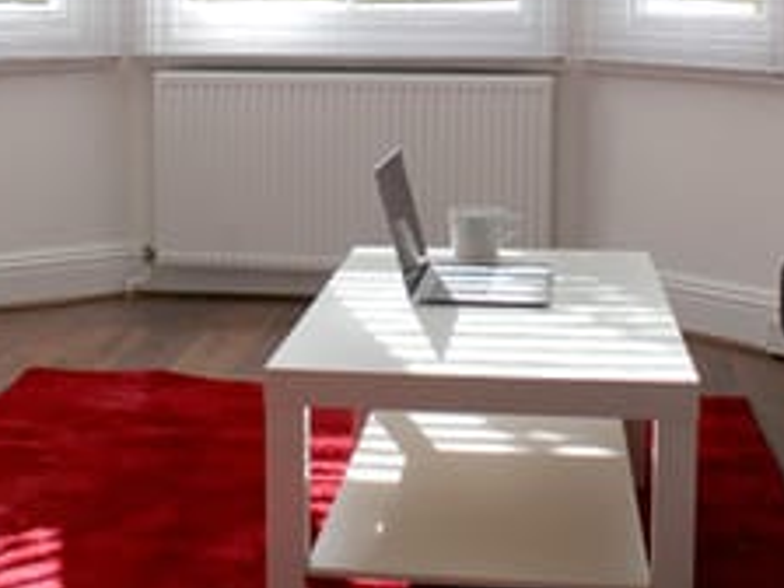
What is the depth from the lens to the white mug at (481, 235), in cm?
334.0
